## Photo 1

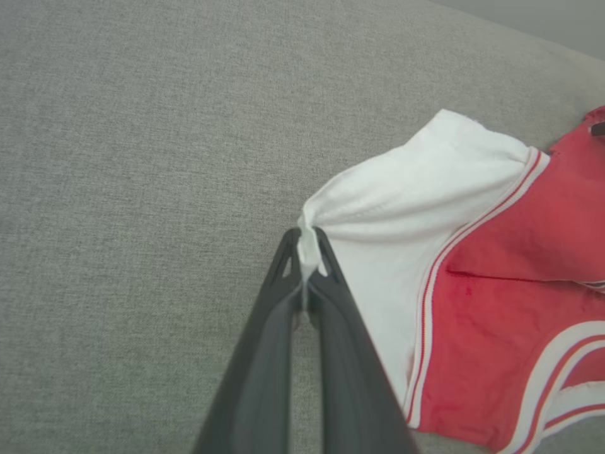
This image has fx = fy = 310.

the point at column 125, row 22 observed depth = 20.0 centimetres.
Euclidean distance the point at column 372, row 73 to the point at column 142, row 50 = 16.8 centimetres.
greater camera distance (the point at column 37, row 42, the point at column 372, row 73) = The point at column 372, row 73.
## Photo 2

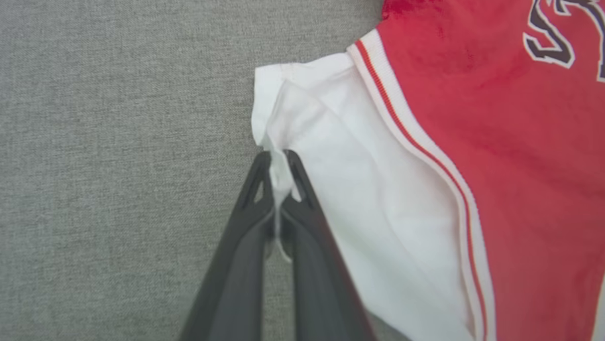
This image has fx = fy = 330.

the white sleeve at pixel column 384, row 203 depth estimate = 15.0 centimetres.
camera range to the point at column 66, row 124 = 13.1 centimetres.
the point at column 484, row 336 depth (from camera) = 14.5 centimetres.
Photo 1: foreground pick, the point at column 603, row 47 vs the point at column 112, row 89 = The point at column 112, row 89.
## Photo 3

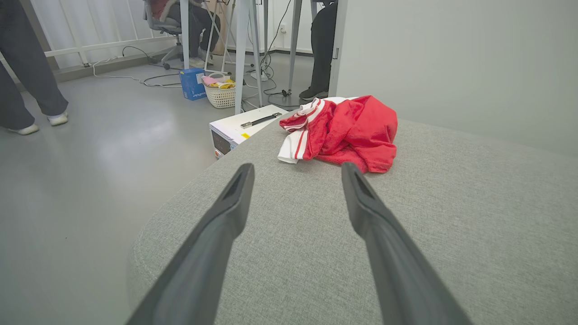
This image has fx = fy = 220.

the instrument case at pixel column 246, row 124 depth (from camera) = 82.8 centimetres.
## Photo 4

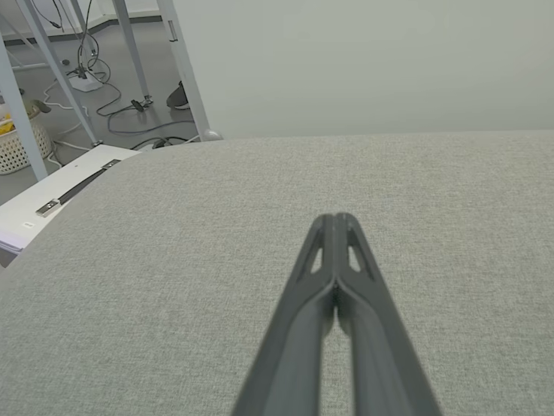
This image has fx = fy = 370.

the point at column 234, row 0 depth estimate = 55.8 centimetres.
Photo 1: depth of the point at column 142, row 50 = 19.3 centimetres.
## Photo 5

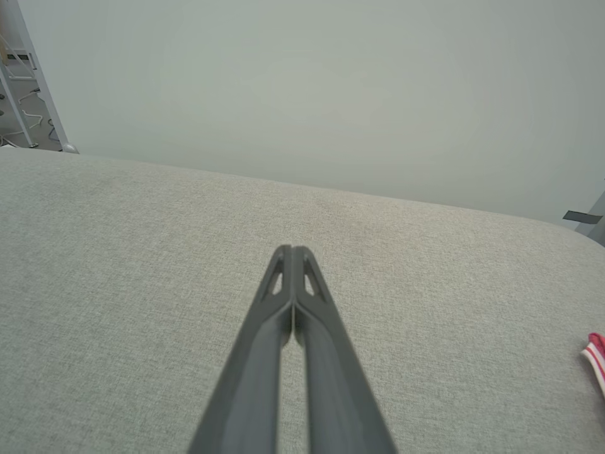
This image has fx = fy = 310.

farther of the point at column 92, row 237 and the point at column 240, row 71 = The point at column 240, row 71.
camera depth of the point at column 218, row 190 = 38.9 centimetres.
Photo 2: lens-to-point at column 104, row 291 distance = 12.8 centimetres.
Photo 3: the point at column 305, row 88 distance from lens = 173.0 centimetres.
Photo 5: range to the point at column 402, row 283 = 28.8 centimetres.
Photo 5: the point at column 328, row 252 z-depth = 30.8 centimetres.
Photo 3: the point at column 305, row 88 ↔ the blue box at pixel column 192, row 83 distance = 82.0 centimetres.
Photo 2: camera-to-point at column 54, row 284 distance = 12.4 centimetres.
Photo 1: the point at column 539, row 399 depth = 18.1 centimetres.
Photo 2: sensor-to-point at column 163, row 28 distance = 14.5 centimetres.
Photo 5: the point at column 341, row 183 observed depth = 61.9 centimetres.
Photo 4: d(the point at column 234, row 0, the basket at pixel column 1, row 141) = 93.6 centimetres.
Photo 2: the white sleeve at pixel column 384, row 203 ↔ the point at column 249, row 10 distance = 11.4 centimetres.
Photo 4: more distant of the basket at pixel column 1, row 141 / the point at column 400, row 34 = The basket at pixel column 1, row 141.
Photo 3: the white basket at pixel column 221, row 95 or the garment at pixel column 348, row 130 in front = The garment.
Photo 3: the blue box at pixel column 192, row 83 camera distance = 142.3 centimetres.
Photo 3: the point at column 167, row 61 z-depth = 210.5 centimetres.
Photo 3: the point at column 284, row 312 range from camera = 17.6 centimetres.
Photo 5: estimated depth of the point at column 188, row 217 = 32.9 centimetres.
